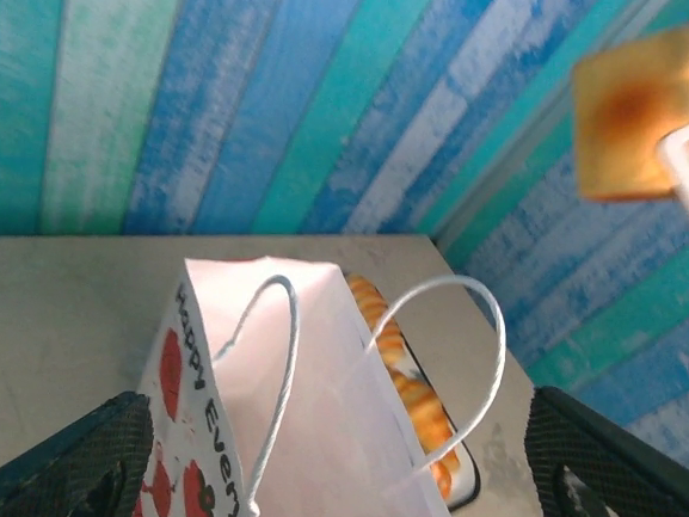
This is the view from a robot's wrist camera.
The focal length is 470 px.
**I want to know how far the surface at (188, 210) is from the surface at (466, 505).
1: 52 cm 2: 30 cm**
1

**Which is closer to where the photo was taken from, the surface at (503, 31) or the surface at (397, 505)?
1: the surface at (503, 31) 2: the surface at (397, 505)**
2

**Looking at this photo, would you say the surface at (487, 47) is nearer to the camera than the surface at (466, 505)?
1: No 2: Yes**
1

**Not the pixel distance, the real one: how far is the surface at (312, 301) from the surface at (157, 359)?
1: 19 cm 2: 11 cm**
2

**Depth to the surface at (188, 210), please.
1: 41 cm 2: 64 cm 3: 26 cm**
2

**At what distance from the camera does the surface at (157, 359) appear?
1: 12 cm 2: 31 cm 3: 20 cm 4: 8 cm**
2

